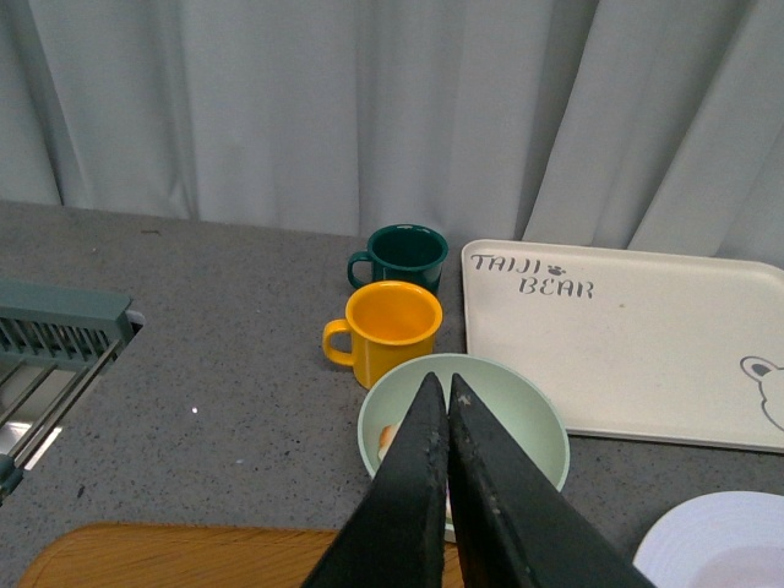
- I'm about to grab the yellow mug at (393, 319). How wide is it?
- Best guess: 0.087 m.
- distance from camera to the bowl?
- Looks like 0.350 m.
